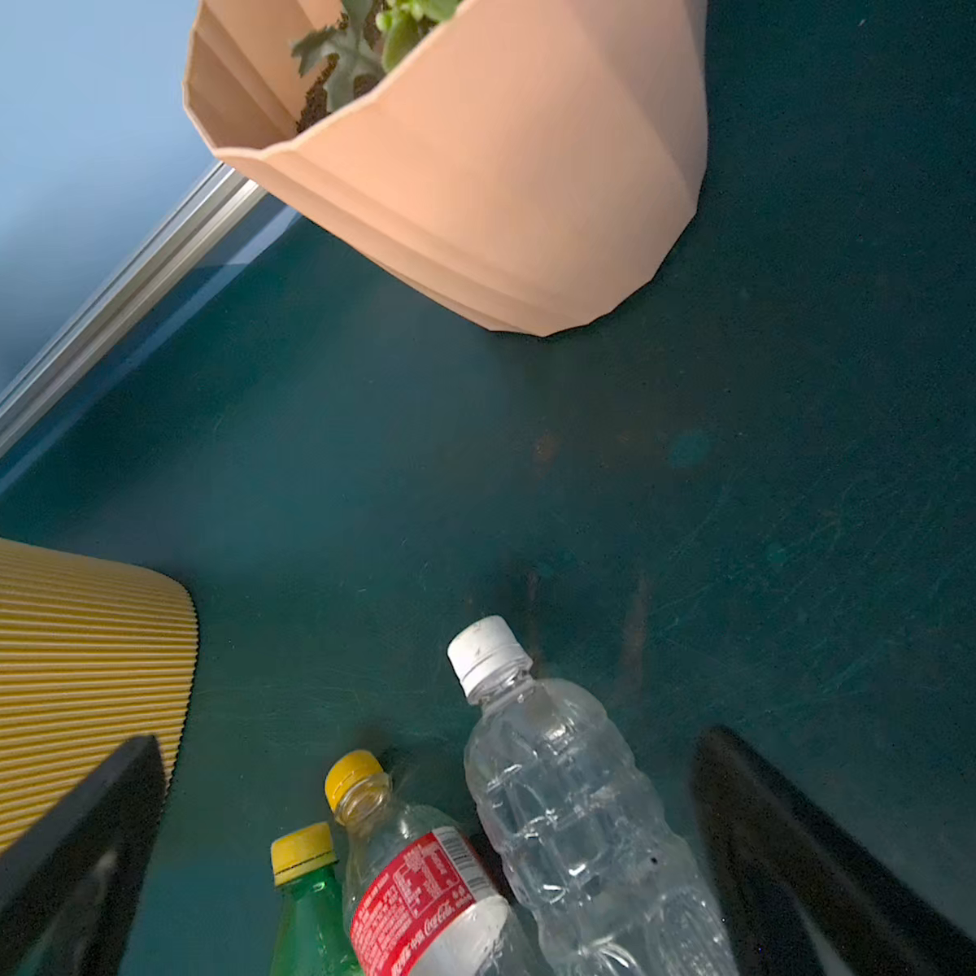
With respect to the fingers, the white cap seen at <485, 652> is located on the right.
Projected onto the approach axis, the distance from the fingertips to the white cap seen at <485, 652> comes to 110 mm.
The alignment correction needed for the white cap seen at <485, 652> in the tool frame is 34 mm right and 90 mm down.
